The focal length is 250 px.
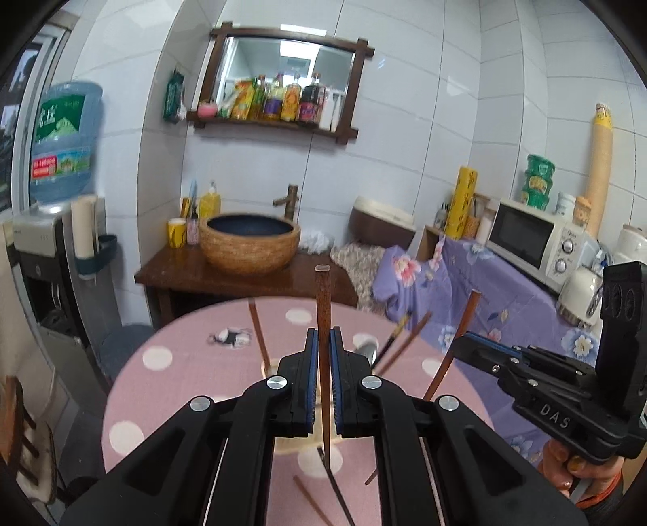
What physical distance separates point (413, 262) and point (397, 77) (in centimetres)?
93.3

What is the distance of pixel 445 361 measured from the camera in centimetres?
15.8

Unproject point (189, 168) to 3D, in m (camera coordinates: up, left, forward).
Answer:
(0.482, 0.632, 0.974)

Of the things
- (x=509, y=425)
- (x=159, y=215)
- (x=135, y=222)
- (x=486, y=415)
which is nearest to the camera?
(x=486, y=415)

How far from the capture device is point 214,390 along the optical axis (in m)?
0.39

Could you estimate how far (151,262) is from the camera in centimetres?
76.4

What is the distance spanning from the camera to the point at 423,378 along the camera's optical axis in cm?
50.5

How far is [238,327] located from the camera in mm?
570

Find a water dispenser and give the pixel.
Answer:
(61, 162)

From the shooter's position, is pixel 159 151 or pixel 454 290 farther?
pixel 454 290

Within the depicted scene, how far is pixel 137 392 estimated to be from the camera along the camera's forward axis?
0.32 meters

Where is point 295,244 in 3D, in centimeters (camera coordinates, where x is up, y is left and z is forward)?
(9.6, 10.3, 88.3)

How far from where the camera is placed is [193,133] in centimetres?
90.6

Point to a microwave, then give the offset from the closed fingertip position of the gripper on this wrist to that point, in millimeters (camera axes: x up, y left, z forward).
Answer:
(534, 238), offset (158, -796, 554)

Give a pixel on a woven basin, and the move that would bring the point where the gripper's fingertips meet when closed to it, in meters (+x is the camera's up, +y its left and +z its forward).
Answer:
(251,242), offset (0.122, 0.223, 0.606)

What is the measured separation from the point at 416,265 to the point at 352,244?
342mm

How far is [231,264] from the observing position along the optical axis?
77.1 cm

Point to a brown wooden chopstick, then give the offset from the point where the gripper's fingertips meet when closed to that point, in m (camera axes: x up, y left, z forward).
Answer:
[322,307], offset (0.018, 0.000, -0.017)

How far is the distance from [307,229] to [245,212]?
313 millimetres

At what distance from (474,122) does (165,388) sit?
174.1 centimetres

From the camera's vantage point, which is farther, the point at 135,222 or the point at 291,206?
the point at 291,206
